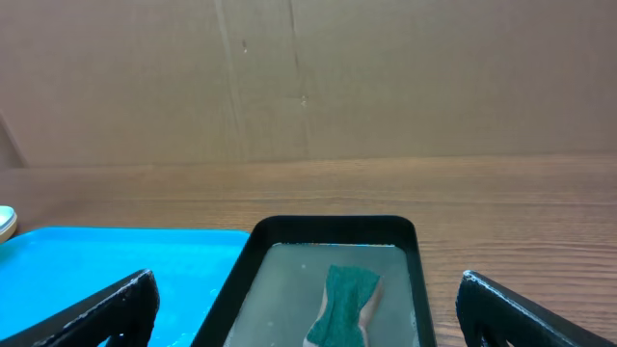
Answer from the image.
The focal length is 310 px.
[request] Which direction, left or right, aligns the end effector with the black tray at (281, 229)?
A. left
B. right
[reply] A. left
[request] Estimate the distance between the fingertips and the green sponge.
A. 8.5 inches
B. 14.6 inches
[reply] A. 8.5 inches
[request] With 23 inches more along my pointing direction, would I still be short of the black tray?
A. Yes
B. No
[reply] B. No
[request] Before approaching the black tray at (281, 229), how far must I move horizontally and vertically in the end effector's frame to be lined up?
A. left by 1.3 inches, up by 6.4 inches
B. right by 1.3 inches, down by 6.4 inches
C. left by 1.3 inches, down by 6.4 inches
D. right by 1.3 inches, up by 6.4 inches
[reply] C. left by 1.3 inches, down by 6.4 inches
